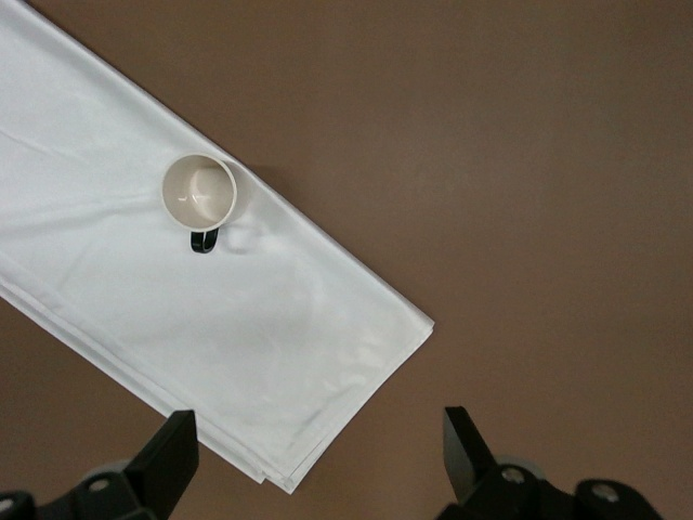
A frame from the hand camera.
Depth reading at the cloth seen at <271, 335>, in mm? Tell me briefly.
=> Roughly 606 millimeters from the viewpoint.
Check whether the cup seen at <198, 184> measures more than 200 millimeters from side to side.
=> No.
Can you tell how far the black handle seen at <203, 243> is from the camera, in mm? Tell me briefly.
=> Looks like 575 millimeters.
